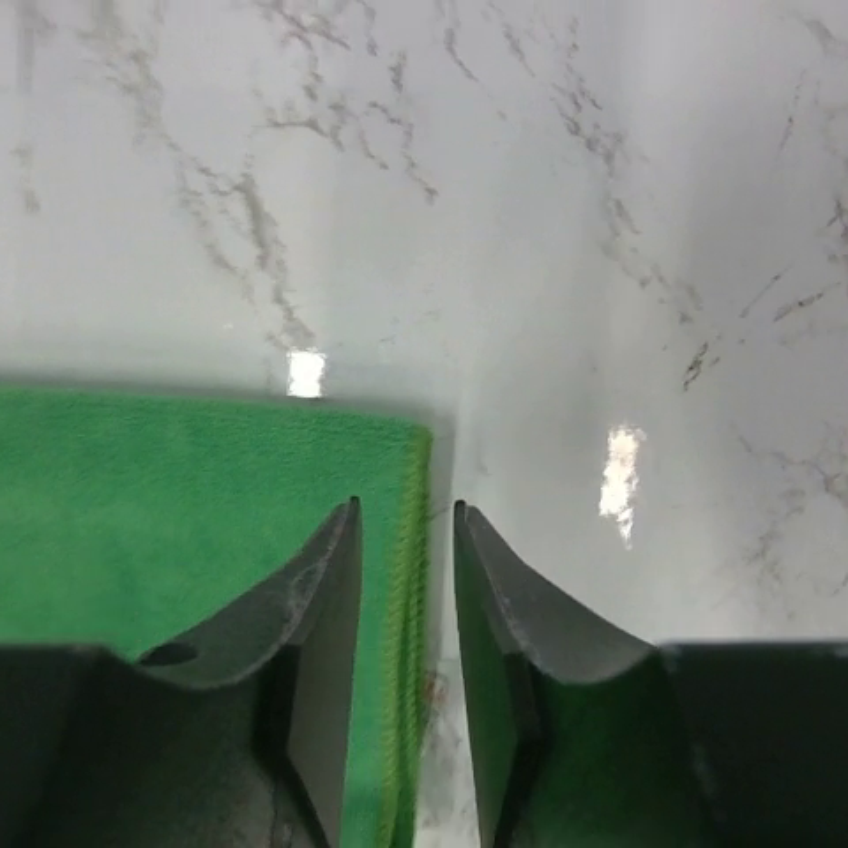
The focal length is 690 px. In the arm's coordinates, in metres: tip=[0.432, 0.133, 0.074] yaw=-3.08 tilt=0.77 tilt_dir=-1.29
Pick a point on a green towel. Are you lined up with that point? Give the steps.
Green towel: at (22, 513)
Spot straight below the gripper: (445, 474)
Offset right in the picture ~ -0.137 m
Offset up in the picture ~ -0.016 m
Picture right, in the arm's axes = (cos(yaw), sin(yaw)) = (cos(-3.08), sin(-3.08)) = (-0.998, -0.062)
Picture up, in the arm's axes = (-sin(yaw), cos(yaw)) = (0.062, -0.998)
Move = offset right * picture right + offset up * picture up = -0.137 * (-0.998, -0.062) + (-0.016) * (0.062, -0.998) = (0.136, 0.024) m
Target = tip + move = (0.432, 0.133) + (0.136, 0.024) = (0.568, 0.157) m
Distance to move = sqrt(0.136**2 + 0.024**2) = 0.138 m
Lined up (within 0.02 m)? 0.138 >= 0.02, so no
